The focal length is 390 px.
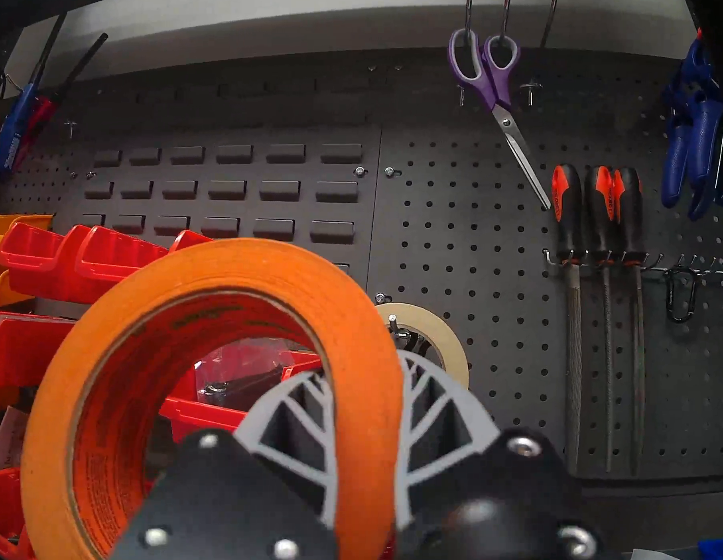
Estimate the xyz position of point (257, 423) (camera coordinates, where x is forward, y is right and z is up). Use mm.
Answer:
(86, -23, -32)

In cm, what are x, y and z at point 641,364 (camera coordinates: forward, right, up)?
(34.2, 26.6, -8.2)

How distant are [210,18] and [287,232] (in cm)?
56.8

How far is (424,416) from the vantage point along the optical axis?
0.093 metres

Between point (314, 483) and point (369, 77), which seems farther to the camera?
point (369, 77)

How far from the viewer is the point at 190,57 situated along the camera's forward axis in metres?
0.687

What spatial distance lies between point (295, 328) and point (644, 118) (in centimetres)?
50.2

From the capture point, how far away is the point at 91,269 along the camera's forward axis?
12.34 inches

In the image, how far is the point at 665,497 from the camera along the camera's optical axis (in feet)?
1.113

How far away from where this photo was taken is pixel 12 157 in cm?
45.5

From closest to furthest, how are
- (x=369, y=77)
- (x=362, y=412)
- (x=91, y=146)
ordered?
(x=362, y=412) < (x=369, y=77) < (x=91, y=146)

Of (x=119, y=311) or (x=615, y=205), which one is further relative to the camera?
(x=615, y=205)

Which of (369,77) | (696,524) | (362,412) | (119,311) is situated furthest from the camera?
(369,77)

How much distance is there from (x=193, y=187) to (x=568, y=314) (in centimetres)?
47.5

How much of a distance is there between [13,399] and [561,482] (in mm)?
678

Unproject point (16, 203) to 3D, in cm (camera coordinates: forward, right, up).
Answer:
(56.6, -58.1, 12.3)

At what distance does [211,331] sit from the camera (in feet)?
0.461

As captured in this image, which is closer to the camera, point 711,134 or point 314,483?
point 314,483

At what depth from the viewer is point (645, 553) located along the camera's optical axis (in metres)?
0.301

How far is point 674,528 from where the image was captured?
33.0cm

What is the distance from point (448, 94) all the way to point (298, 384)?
45.8cm

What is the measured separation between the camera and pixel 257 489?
0.068 metres

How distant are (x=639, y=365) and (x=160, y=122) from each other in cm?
66.4
